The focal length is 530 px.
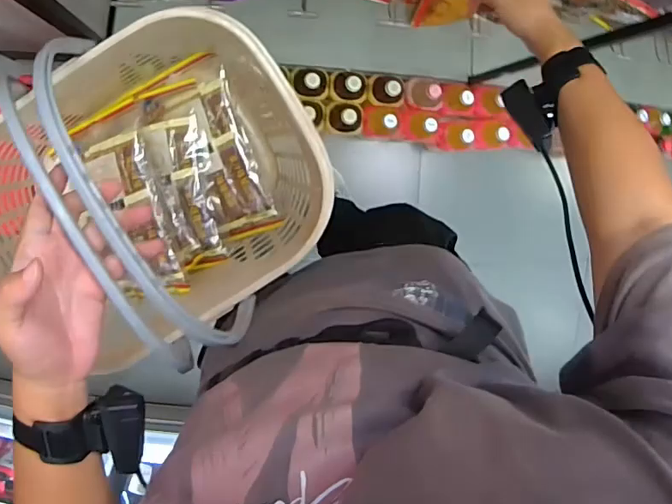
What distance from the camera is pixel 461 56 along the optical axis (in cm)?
122.2

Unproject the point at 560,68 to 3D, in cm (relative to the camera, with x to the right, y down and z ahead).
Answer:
(21.2, -16.3, 43.8)

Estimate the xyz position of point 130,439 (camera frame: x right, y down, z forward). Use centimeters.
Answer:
(-15.1, 14.8, 36.1)

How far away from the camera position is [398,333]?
0.419 meters

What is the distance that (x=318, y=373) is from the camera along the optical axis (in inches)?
14.06

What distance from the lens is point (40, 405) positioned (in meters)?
0.321

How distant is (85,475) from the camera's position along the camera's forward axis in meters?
0.344

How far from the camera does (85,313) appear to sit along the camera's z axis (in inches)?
13.89

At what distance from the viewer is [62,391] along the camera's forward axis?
327mm

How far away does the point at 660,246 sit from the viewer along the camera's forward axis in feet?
1.023

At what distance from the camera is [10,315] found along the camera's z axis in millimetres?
278

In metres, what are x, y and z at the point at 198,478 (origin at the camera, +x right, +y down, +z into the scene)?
(-0.085, 0.148, 0.307)
